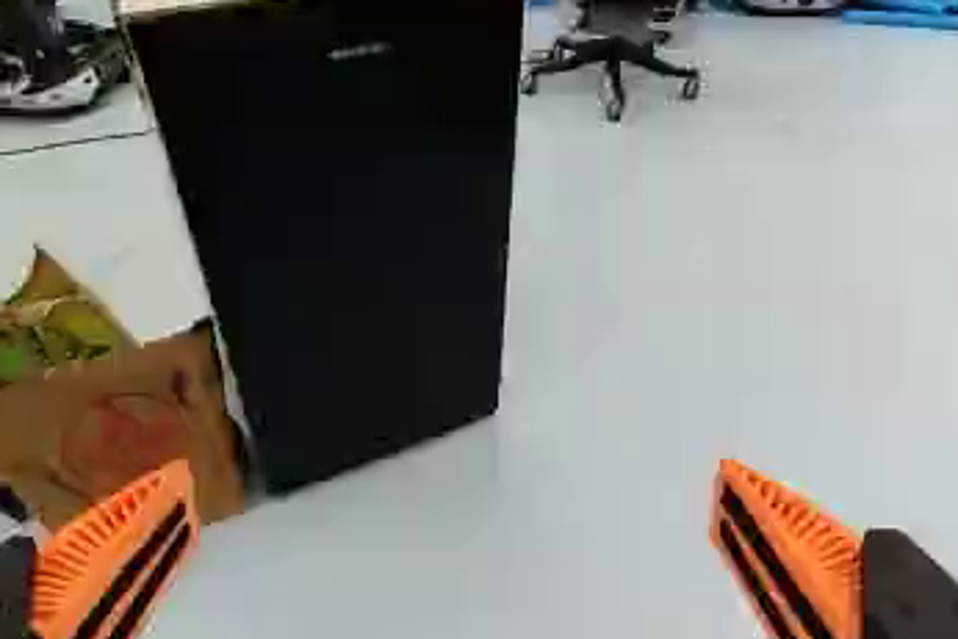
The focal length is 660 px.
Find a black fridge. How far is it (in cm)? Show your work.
Position in the image: (339, 236)
Endpoints: (186, 220), (513, 116)
Size in the image = sqrt((513 - 186)^2 + (220 - 116)^2) = 343 px
Actual size: about 43.8 cm
Depth = focal length * actual size / size in the image = 660 * 43.8 / 343 = 84.3 cm
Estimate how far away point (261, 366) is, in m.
0.94
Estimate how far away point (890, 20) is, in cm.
308.2
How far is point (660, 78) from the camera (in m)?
2.58
